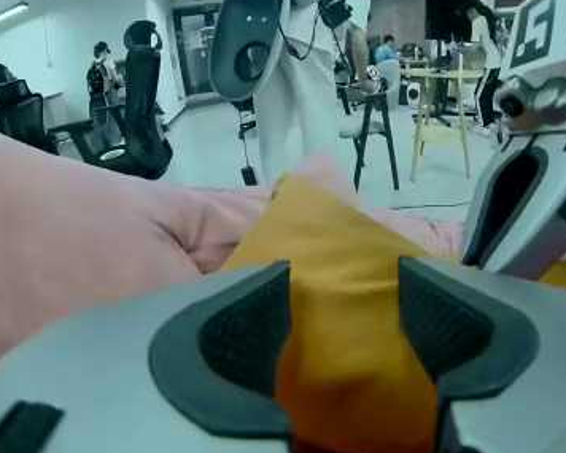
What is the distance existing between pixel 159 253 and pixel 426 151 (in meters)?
2.03

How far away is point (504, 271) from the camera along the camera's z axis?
8.8 centimetres

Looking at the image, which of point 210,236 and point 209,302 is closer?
point 209,302

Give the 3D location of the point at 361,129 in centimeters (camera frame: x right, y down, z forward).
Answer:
(38.4, -47.5, 107.7)

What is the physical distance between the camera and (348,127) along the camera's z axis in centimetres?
114.2

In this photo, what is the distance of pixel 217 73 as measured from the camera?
777 mm

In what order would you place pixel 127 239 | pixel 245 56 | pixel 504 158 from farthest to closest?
pixel 245 56 > pixel 127 239 > pixel 504 158

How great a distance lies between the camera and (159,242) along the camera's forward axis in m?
0.24

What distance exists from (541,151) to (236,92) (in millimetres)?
889

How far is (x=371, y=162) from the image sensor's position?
1728mm

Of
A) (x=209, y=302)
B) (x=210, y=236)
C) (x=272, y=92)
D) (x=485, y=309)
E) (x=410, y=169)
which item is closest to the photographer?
(x=485, y=309)

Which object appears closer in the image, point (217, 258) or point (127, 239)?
point (127, 239)

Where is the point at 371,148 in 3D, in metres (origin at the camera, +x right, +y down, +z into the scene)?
(0.766, -0.666, 1.927)

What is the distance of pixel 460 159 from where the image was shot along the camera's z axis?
4.798 feet

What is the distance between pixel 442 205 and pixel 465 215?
0.14 metres

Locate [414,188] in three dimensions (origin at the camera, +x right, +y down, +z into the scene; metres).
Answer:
(0.818, -0.208, 1.355)

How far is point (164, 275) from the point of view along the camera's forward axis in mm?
227

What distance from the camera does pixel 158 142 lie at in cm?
127.9

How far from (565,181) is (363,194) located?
143.4 cm

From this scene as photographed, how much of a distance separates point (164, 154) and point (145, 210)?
1.28 m

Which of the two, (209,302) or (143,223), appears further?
(143,223)

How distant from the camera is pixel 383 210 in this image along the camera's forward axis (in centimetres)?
54.7

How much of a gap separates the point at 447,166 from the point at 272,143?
1.30m
